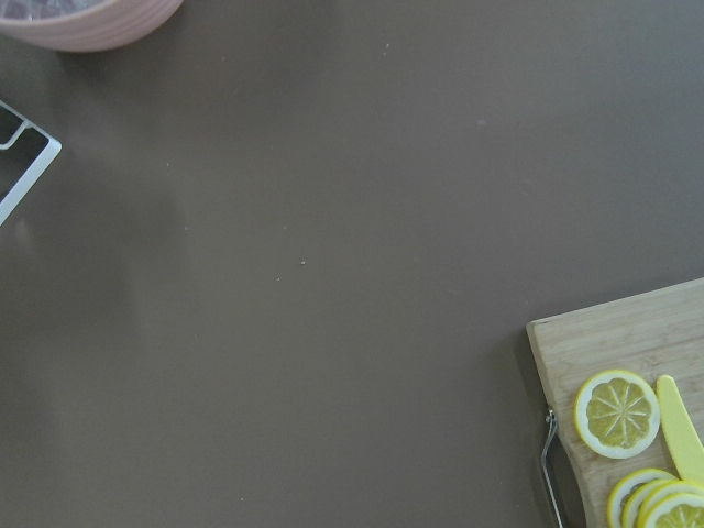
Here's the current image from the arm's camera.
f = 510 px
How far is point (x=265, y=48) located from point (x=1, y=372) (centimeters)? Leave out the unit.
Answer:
31.0
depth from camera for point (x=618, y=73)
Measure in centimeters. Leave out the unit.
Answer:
39.7
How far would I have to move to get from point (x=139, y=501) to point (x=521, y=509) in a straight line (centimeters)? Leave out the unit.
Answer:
26.8
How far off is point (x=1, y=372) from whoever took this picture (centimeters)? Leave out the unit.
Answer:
36.8
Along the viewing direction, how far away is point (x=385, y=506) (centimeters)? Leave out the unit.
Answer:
35.7
